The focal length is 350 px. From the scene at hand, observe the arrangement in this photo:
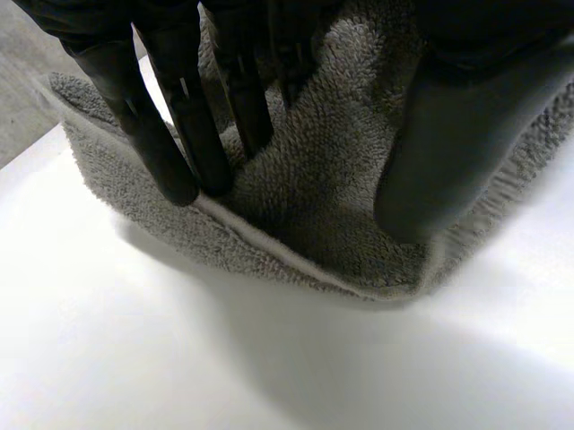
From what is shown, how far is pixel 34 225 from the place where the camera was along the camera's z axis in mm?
312

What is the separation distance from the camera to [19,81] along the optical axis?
50.0cm

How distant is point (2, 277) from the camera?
269 millimetres

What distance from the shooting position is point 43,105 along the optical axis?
52.5 centimetres

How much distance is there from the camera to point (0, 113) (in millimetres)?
493

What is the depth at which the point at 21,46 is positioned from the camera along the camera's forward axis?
0.494 meters

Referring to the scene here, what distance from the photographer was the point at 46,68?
1.705 feet

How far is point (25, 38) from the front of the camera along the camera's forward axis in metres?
0.495
